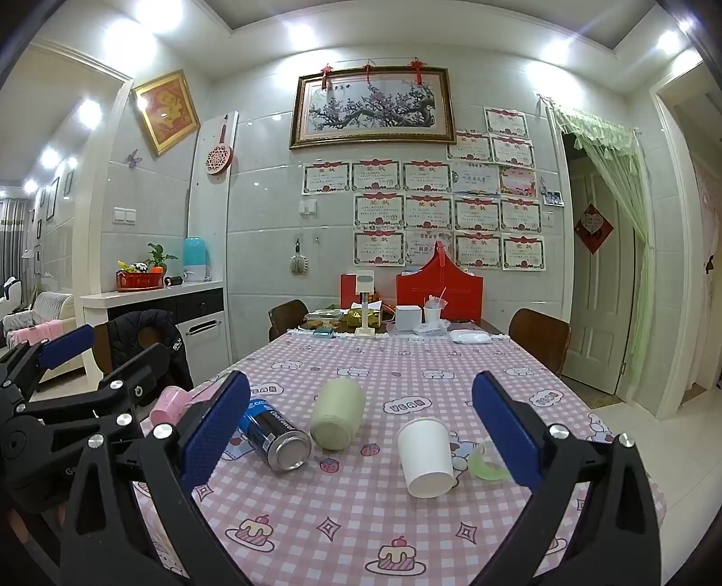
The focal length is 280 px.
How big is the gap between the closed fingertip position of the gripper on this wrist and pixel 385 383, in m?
0.505

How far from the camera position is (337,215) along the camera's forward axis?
151.0cm

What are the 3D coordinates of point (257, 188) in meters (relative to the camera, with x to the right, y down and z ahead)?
(-0.632, -0.654, 1.567)

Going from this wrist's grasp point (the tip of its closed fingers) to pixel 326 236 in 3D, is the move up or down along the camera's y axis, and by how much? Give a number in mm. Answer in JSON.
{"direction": "up", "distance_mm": 355}

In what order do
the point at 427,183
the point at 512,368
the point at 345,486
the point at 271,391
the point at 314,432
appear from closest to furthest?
the point at 345,486
the point at 314,432
the point at 271,391
the point at 512,368
the point at 427,183

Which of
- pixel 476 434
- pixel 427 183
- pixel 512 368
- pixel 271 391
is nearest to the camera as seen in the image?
pixel 476 434

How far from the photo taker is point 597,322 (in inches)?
67.03

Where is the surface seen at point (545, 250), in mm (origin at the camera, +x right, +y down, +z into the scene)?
(1074, -248, 1339)

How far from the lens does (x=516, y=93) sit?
1238mm

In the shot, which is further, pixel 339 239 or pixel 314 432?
pixel 339 239

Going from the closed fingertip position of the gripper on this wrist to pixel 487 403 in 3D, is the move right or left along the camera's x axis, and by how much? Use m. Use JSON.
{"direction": "right", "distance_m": 0.049}

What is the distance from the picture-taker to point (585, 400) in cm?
153.9

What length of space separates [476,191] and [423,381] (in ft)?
3.910

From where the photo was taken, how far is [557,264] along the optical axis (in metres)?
1.335

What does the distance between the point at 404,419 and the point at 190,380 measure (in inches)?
41.23

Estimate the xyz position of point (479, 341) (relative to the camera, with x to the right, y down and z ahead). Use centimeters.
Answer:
(40.2, 16.1, 87.1)

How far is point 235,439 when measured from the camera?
1.174ft

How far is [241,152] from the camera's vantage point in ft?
5.122

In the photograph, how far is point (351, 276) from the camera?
1.384m

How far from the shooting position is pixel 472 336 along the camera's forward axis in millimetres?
892

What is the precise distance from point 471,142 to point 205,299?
180.7 cm

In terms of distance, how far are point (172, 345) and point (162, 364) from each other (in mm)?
1105

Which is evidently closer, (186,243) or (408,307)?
(408,307)

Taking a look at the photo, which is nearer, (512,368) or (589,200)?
(512,368)

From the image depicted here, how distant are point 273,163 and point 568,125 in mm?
1954

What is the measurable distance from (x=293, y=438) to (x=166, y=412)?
21.5cm

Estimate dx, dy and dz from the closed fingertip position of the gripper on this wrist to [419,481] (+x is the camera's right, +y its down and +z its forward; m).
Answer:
(0.064, 0.168, 0.119)
